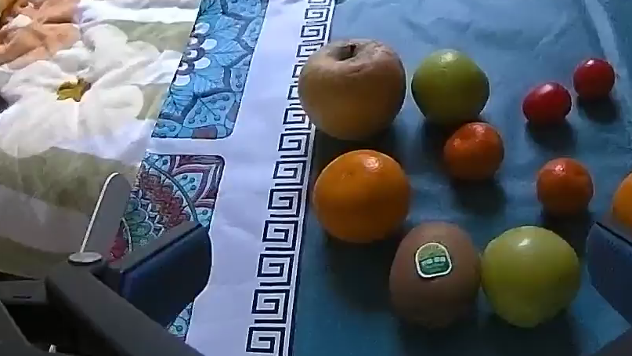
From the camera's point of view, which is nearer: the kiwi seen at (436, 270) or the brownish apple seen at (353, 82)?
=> The kiwi, by the look of it.
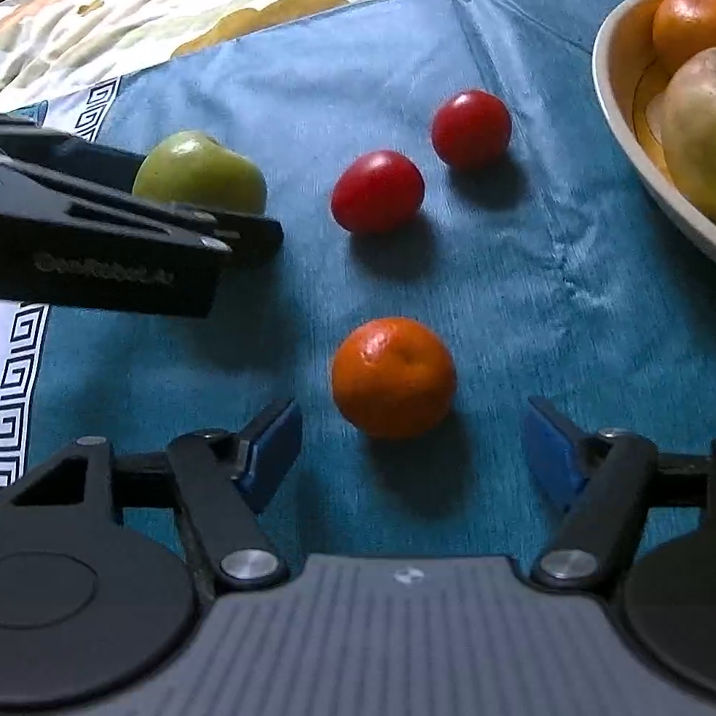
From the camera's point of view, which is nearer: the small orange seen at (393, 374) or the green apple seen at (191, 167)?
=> The small orange, by the look of it.
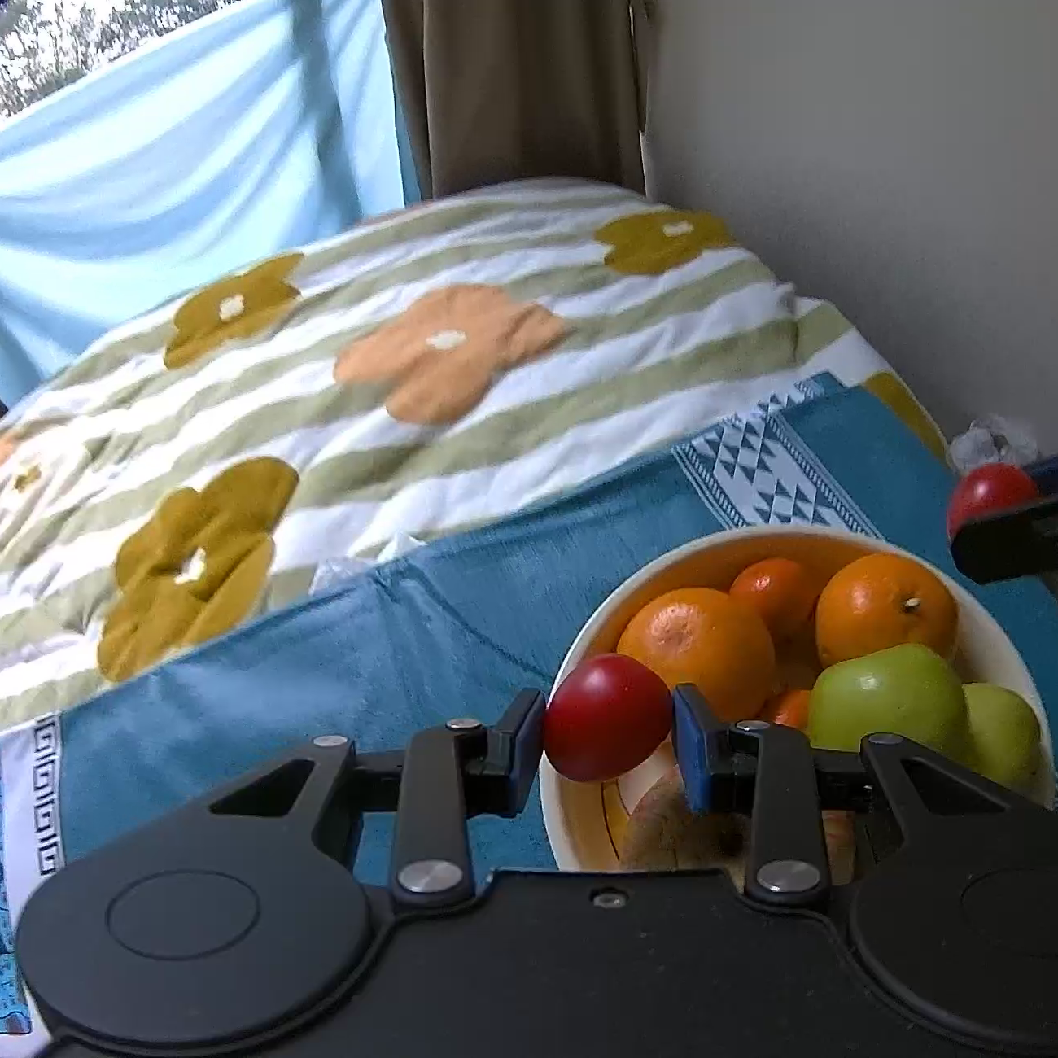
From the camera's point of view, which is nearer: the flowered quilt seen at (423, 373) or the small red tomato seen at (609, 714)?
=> The small red tomato, by the look of it.
